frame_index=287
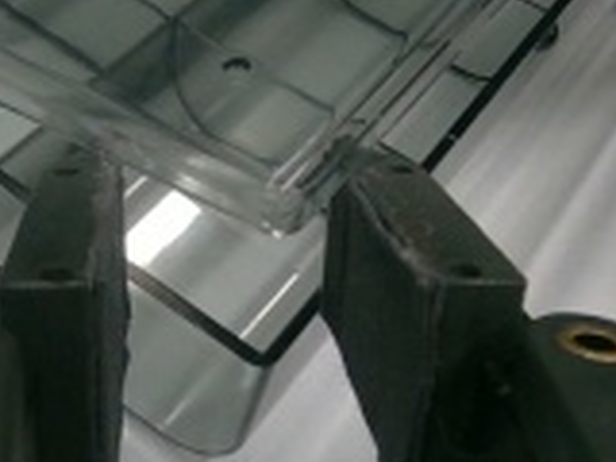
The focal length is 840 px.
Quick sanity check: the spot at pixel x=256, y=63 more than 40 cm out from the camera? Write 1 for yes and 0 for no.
0
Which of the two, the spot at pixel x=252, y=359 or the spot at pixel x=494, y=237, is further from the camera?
the spot at pixel x=494, y=237
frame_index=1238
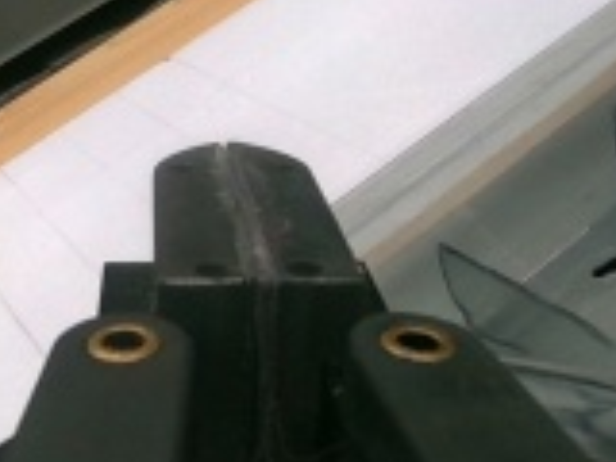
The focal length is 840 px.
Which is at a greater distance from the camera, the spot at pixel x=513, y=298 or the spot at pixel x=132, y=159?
the spot at pixel x=132, y=159
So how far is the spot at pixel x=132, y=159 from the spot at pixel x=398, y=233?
about 15.5 cm
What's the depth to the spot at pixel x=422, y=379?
about 7.7 cm
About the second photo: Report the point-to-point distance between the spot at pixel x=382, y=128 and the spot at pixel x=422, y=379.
about 21.3 cm
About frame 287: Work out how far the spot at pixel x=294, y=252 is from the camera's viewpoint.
about 17.0 cm
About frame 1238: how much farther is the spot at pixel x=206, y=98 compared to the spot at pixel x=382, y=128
about 5.1 cm
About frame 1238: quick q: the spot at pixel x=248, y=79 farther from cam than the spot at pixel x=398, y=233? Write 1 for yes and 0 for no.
1
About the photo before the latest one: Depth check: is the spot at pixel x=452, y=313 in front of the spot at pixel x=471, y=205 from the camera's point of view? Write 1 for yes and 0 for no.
1
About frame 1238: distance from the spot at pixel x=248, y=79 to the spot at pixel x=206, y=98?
about 1.8 cm
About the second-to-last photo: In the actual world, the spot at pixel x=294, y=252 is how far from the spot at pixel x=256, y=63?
about 5.3 cm
